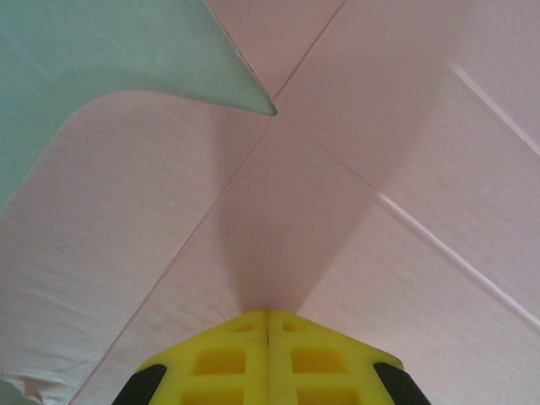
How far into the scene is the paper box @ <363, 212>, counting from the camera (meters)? 0.095
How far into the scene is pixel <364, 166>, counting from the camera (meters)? 0.093
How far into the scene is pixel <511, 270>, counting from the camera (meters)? 0.106
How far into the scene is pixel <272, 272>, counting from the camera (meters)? 0.093
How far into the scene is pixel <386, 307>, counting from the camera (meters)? 0.101
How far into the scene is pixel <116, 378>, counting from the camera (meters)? 0.091
